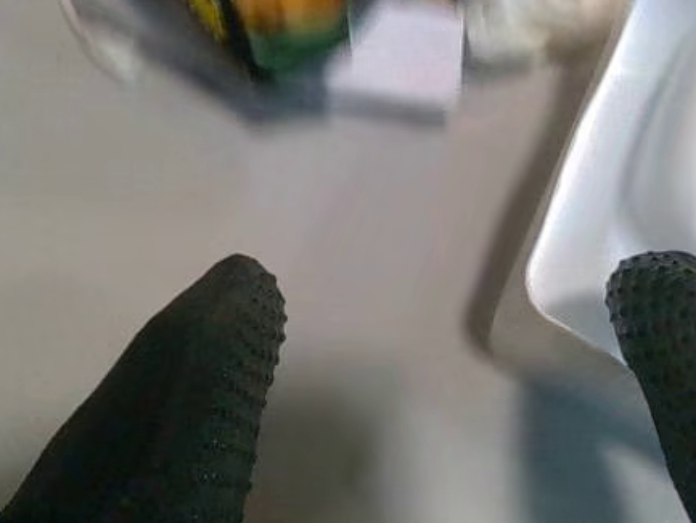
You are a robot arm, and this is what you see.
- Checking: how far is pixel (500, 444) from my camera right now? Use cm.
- Maybe 13.1 cm.
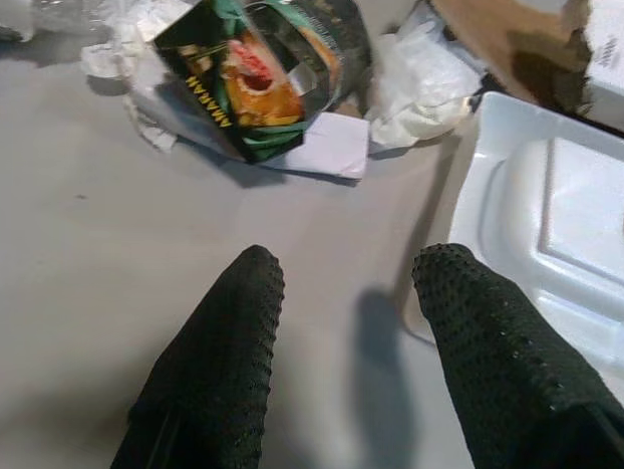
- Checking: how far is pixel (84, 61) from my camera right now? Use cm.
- Maybe 18.6 cm.
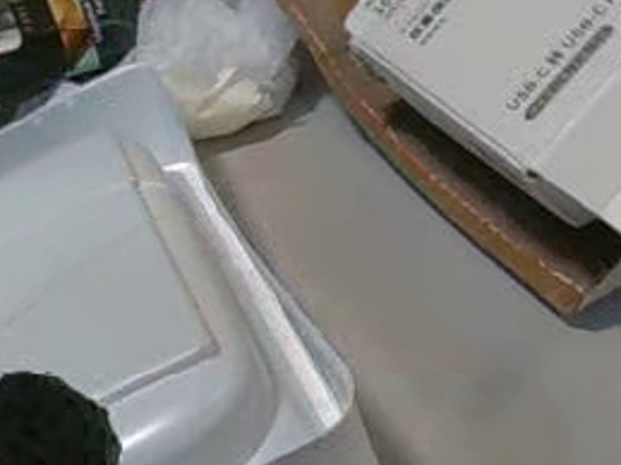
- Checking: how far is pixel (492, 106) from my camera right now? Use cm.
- Maybe 17.4 cm.
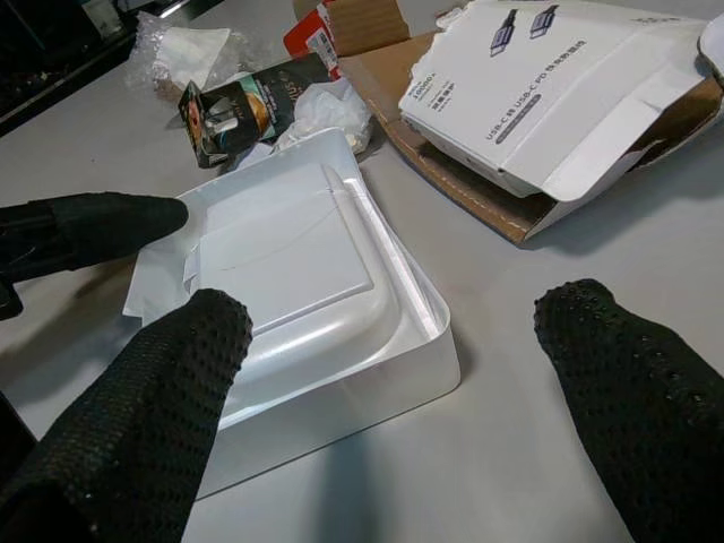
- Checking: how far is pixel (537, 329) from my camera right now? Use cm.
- Maybe 10.0 cm.
